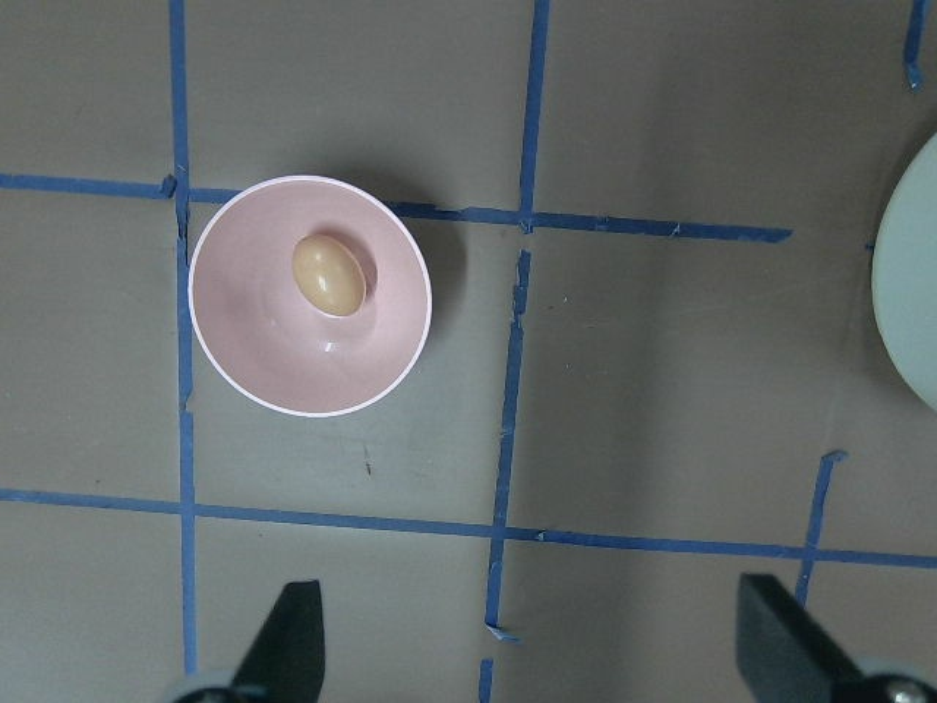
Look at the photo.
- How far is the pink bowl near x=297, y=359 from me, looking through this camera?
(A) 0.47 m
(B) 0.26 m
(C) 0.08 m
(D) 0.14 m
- A
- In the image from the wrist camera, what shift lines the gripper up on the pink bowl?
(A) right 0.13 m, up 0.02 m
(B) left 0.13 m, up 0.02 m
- B
